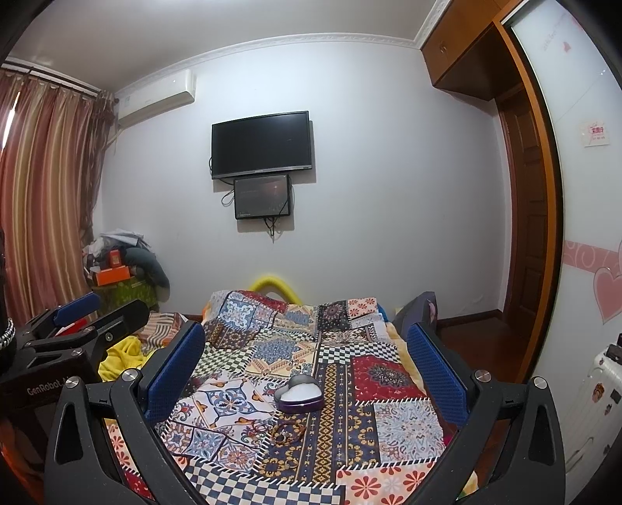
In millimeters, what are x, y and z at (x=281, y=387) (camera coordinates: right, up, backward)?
(-46, -278, -457)

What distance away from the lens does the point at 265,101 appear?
1.570 meters

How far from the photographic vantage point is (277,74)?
1521 millimetres

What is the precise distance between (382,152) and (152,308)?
7.441 ft

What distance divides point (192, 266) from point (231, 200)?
24.74 inches

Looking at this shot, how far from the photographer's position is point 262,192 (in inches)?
63.40

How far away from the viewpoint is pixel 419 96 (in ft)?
4.836

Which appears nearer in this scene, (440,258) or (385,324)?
(385,324)

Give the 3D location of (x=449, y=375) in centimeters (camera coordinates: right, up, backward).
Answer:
(5.7, -4.6, -7.2)

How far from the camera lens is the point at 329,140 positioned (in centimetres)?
159.5

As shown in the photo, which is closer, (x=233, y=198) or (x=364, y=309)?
(x=364, y=309)

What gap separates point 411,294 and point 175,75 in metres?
2.761

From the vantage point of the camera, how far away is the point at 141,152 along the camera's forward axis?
5.542ft

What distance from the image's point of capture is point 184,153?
1.672 meters

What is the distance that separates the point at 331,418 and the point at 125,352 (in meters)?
0.760

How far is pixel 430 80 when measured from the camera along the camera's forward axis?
1.434m

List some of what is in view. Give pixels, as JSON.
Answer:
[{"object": "white suitcase", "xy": [595, 396]}]
